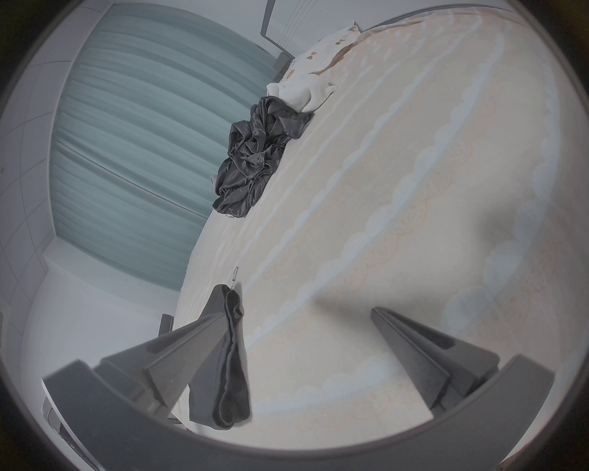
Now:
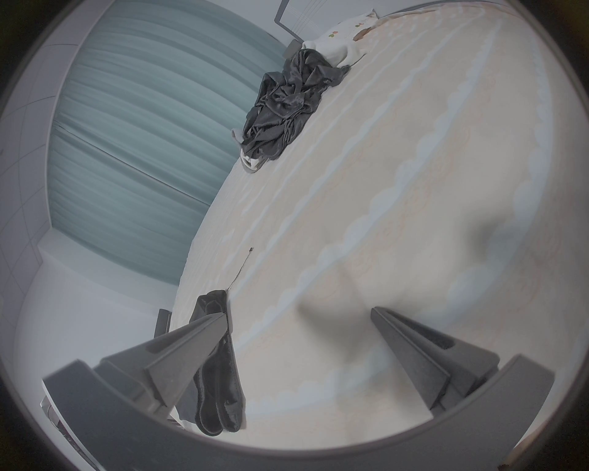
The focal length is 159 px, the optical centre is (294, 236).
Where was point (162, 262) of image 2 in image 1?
[164, 269]
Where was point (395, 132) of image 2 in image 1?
[292, 265]
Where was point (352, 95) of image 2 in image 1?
[296, 173]
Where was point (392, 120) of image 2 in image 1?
[298, 245]
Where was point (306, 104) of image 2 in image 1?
[266, 164]
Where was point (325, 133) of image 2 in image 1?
[268, 219]
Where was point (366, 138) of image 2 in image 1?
[279, 255]
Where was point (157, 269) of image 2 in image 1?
[159, 276]
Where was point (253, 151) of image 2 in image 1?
[224, 211]
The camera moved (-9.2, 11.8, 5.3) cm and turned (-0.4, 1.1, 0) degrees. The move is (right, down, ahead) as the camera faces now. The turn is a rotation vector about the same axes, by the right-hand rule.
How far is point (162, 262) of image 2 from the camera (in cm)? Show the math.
Same point in image 1: (164, 269)
Lens distortion: too large to triangulate
Depth: about 184.8 cm
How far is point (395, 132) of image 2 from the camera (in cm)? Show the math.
Same point in image 1: (292, 265)
Lens distortion: too large to triangulate
Depth: about 10.8 cm
